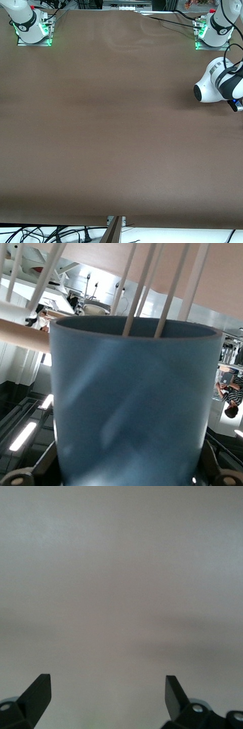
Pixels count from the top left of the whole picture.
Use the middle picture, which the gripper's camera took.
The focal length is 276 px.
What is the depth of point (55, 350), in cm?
10.9
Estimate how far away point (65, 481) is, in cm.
12.2
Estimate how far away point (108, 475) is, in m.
0.11
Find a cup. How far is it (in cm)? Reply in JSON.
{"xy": [133, 405], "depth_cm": 10.0}
